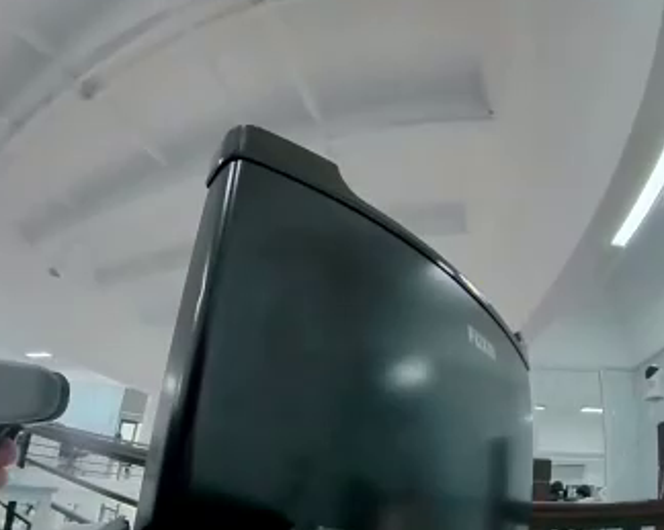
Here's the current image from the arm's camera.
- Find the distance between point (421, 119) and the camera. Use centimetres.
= 275.3
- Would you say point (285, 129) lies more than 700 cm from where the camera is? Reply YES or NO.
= NO
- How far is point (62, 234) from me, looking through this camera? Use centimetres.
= 331.5
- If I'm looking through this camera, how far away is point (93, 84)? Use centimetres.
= 200.0
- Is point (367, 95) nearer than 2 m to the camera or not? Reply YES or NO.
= NO
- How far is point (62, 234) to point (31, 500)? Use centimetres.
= 396.0
